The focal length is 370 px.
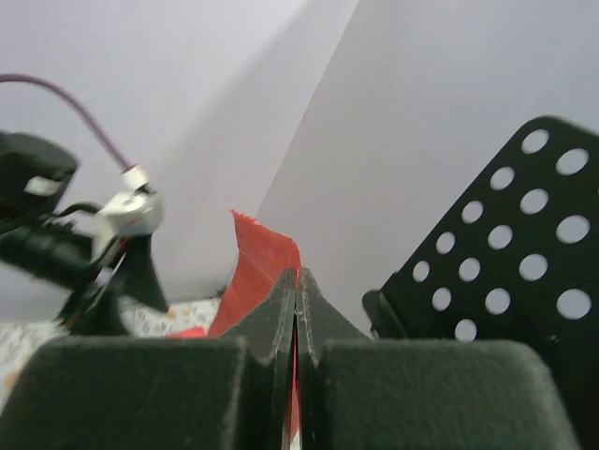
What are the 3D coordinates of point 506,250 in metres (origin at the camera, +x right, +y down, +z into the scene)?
(0.191, 0.020, 0.336)

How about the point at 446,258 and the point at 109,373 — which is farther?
the point at 446,258

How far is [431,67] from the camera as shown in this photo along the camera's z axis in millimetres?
594

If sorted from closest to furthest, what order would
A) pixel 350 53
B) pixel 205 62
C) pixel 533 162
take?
pixel 533 162, pixel 205 62, pixel 350 53

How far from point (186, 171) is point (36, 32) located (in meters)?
0.317

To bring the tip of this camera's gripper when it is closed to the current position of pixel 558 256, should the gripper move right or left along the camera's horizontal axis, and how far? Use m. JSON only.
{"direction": "right", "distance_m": 0.213}

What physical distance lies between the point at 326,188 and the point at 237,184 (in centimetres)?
20.5

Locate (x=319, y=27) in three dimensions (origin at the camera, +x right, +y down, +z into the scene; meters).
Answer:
(0.038, -0.385, 0.699)

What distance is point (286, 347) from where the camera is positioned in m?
0.075

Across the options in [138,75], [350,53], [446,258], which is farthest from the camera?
[350,53]

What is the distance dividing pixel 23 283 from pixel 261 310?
77.9 cm

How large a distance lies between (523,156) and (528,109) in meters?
0.202

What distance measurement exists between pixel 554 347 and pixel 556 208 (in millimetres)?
114

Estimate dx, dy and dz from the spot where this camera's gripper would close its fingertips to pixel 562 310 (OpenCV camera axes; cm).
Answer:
(20.7, 4.5, 13.5)

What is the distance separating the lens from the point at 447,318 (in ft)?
1.204

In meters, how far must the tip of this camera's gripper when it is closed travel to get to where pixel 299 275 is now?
0.013

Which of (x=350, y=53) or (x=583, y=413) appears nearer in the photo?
(x=583, y=413)

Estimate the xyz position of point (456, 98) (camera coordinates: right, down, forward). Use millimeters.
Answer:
(242, -201, 566)

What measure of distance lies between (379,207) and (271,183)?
0.311m

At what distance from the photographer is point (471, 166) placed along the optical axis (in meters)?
0.550

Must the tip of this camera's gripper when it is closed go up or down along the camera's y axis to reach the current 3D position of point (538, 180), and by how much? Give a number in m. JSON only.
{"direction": "up", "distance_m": 0.063}

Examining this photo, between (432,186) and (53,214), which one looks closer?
(53,214)

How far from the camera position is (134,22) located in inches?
20.66

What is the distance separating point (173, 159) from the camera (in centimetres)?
69.7

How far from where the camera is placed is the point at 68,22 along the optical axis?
0.482 metres

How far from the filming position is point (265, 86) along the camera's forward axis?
713mm

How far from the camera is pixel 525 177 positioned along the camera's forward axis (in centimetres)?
33.8
